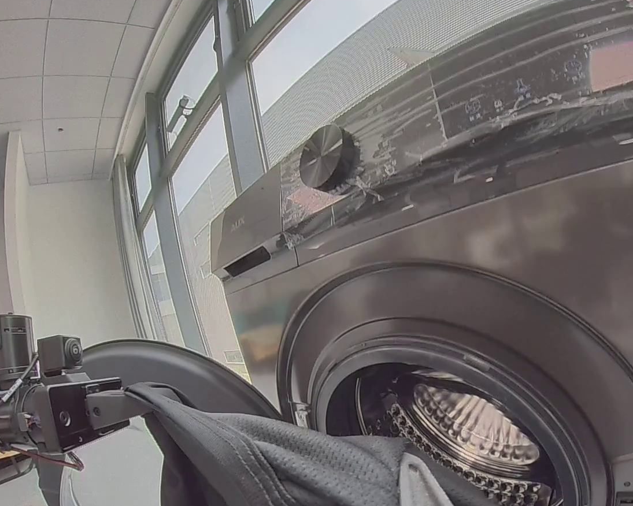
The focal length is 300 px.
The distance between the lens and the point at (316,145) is 10.7 inches.
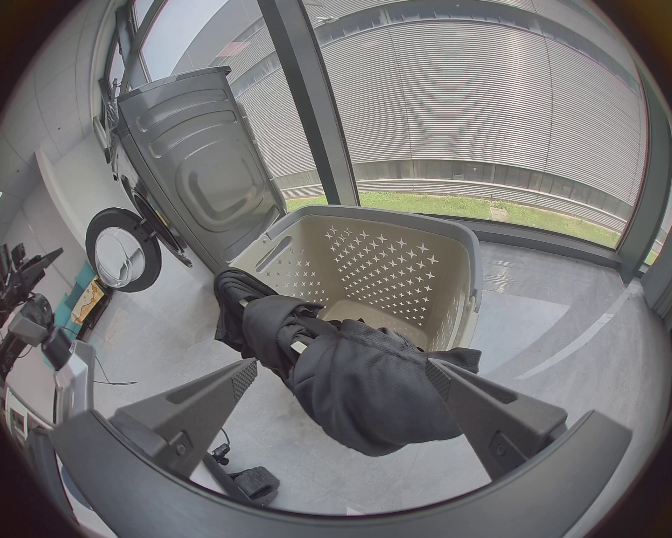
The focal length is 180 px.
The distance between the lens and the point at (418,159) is 23.9 inches.
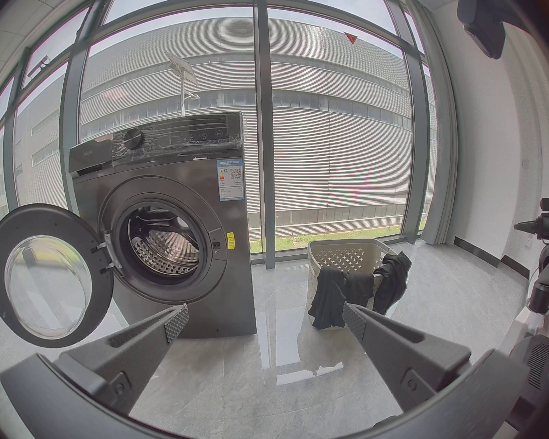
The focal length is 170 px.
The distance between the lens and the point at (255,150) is 38.8 inches.
